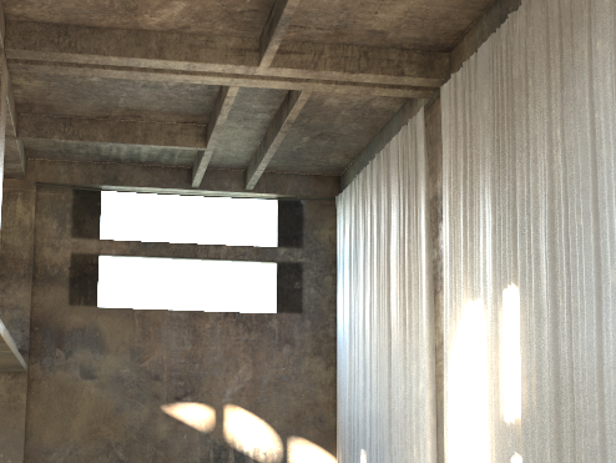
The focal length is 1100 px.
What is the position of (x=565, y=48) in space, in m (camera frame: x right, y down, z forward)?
(3.51, -2.49, 15.31)

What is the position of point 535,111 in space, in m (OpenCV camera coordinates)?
(3.31, -1.73, 16.26)

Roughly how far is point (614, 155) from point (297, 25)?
759cm

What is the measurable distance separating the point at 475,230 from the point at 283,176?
11467mm

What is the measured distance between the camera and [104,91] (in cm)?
2302

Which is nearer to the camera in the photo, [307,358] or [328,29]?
[328,29]

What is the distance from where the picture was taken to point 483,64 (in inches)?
731

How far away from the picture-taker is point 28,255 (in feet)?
90.5

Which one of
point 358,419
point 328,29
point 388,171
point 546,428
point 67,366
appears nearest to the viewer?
point 546,428

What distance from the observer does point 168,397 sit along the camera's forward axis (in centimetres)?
2787

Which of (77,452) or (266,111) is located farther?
(77,452)

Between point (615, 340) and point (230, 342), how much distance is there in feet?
53.2

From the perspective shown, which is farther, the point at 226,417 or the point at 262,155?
the point at 226,417

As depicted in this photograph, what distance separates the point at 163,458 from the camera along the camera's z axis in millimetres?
27535

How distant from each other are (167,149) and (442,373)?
10232 millimetres

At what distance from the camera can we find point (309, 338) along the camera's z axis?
28907 mm

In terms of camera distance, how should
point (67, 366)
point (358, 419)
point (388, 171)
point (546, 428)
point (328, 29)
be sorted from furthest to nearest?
point (67, 366) → point (358, 419) → point (388, 171) → point (328, 29) → point (546, 428)

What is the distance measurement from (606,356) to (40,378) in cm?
1740

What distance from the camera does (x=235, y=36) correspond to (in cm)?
2009

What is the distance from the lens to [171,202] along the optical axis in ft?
190

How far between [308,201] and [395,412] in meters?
8.59

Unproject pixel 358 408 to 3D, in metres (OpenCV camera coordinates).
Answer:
(1.18, 4.18, 25.70)

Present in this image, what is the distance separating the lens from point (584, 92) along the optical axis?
1469cm
